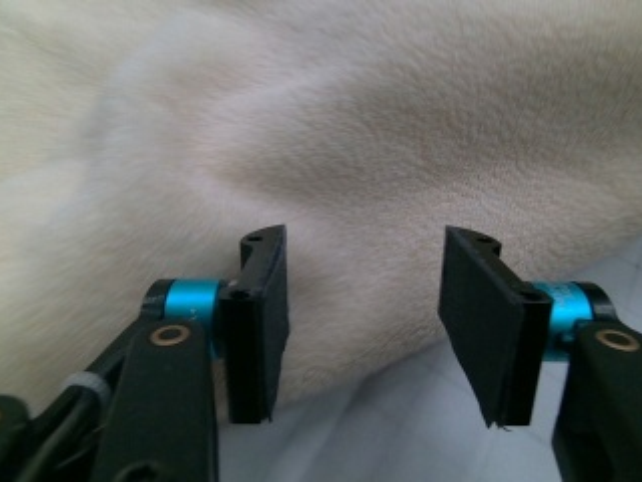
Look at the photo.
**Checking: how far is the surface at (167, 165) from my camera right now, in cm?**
roughly 14.7 cm

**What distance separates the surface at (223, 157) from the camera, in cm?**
roughly 15.0 cm

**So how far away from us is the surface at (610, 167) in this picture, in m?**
roughly 0.149 m

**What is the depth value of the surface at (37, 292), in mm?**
roughly 128 mm

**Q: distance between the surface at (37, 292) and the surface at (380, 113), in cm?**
roughly 12.0 cm

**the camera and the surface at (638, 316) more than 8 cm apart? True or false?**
true

